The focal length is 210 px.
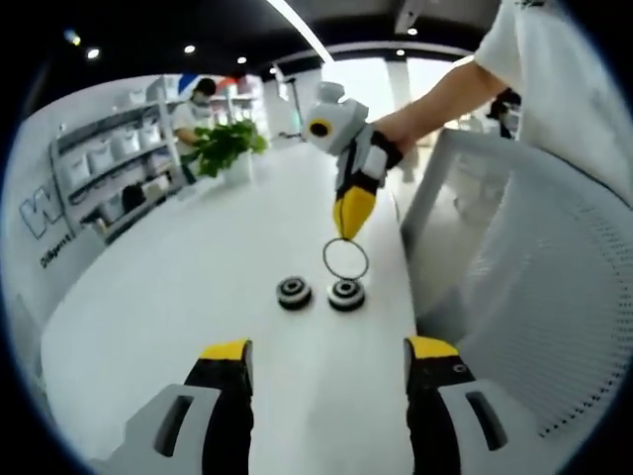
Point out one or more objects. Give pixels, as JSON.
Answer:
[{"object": "long strip light", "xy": [298, 22]}, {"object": "person", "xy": [195, 99]}]

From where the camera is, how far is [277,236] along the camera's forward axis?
39.4 cm

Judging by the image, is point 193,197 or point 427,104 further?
point 193,197

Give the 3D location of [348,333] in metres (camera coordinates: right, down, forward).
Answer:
(0.026, 0.094, 0.200)

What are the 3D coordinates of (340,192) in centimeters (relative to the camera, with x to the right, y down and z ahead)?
(2.0, -5.6, 23.1)

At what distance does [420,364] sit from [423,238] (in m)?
0.272

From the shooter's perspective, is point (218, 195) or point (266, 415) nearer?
point (266, 415)

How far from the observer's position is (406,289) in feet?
0.776

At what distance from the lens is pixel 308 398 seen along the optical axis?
5.78 inches

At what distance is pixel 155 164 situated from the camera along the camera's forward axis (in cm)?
201.6

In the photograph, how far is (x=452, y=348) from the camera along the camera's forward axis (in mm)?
80

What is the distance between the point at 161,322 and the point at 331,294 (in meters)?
0.264

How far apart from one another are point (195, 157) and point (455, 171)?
903 millimetres

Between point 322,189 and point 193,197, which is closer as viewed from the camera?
point 322,189

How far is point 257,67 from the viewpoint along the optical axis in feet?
11.098

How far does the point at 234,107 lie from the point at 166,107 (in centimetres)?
166.1

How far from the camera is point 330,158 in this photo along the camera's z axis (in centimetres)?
92.7

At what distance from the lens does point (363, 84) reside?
12.769 feet
